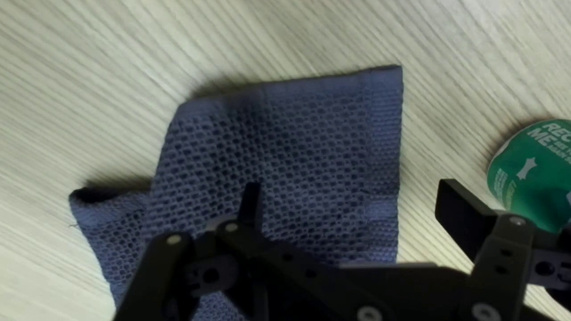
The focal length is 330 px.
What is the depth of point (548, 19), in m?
0.15
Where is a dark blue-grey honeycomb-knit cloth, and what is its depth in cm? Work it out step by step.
Position in the image: (298, 135)
Endpoints: (72, 212), (398, 162)
Span in pixels = √((398 − 72)² + (212 − 162)²) = 330 px
True span ≈ 19.1 cm
Depth = focal length × true span / span in pixels = 330 × 19.1 / 330 = 19.1 cm
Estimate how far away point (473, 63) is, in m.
0.16
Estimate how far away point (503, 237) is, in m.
0.10
